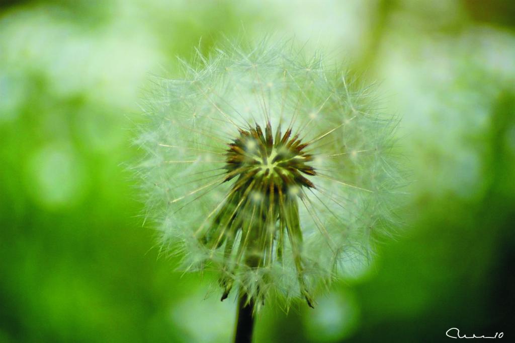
**Can I get the width of the white seed pod? Answer in a sentence.**
To fit around the white seed pod, the fingers should spread 44 mm.

**Give an estimate of the overall length of the flower center. Answer in a sentence.**
The object referred to as the flower center is roughly 14 mm long.

